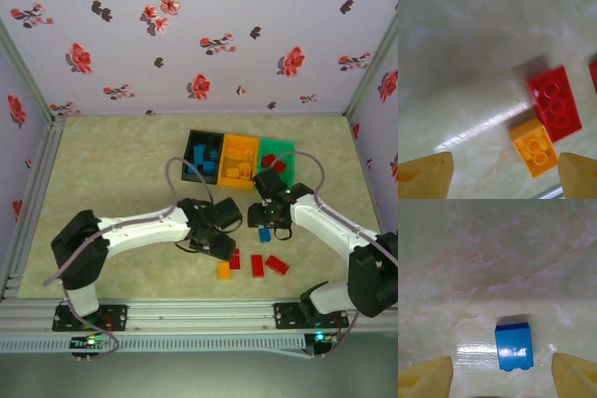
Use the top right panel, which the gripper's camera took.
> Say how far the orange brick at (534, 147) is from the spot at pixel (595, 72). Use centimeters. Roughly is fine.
Roughly 9cm.
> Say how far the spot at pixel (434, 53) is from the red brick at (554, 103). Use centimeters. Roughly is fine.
Roughly 11cm.
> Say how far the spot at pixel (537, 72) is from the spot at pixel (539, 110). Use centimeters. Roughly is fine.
Roughly 4cm.
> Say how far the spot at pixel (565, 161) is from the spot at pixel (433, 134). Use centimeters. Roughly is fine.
Roughly 12cm.
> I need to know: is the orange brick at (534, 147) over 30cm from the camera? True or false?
False
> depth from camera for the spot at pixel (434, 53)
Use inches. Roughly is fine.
I'd estimate 5in.
